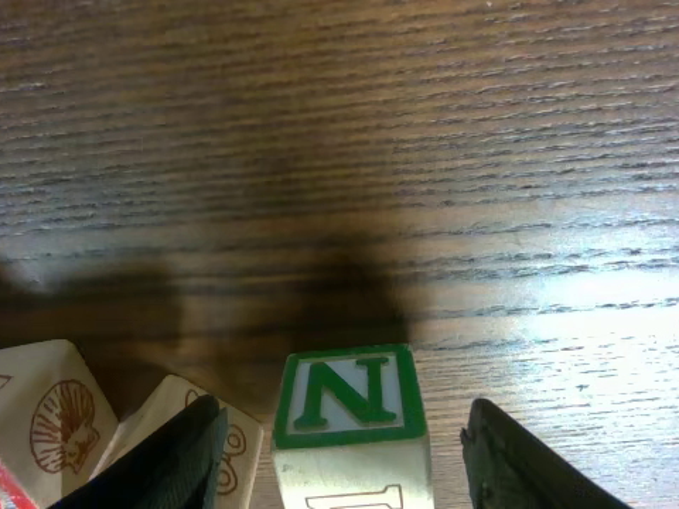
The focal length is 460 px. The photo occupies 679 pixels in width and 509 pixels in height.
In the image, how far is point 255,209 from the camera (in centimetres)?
9.7

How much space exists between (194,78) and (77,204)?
3.7cm

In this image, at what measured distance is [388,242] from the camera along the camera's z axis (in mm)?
99

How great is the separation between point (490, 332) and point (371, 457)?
1.72 inches

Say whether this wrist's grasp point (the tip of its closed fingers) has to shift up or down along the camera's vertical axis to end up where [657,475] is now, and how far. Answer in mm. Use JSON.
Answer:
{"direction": "down", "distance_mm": 28}

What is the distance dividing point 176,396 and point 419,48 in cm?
9.5

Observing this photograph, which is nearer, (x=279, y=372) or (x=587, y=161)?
(x=587, y=161)

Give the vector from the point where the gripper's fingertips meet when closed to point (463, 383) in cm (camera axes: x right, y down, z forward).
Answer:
(3.1, -0.2, 2.0)

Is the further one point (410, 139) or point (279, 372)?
point (279, 372)

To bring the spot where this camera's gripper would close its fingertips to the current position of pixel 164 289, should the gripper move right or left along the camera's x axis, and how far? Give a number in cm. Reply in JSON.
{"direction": "left", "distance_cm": 4.0}

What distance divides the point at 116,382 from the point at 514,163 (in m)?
0.107

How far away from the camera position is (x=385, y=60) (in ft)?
0.276

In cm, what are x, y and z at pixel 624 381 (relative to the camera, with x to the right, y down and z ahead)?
(7.1, 3.2, 11.4)

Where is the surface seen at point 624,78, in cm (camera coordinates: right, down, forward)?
(5.3, -3.3, 8.4)

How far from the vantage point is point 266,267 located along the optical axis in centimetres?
10.2

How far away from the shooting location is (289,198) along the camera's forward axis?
9.5 cm

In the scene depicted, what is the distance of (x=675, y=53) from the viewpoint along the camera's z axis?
82 millimetres

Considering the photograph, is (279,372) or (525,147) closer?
(525,147)

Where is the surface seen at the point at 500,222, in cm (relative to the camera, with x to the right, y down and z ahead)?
(3.4, -0.7, 9.8)

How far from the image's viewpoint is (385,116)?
88mm

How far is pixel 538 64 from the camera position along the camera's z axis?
84 millimetres

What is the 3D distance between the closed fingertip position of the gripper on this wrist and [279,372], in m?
0.025

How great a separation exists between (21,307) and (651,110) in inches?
5.56

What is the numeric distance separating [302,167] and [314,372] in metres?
0.044

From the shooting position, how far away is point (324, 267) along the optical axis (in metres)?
0.102
